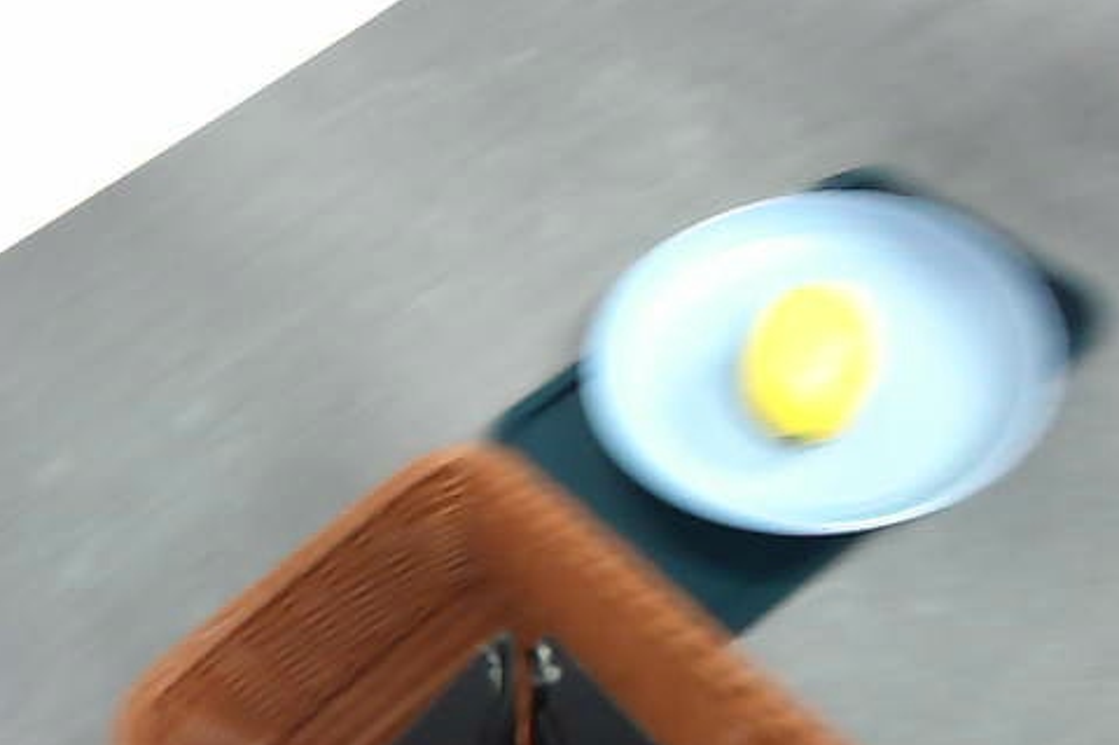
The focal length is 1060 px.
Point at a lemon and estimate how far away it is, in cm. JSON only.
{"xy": [809, 363], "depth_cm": 47.3}
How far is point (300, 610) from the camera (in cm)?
39.7
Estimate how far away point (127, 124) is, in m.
0.695
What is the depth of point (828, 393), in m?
0.471
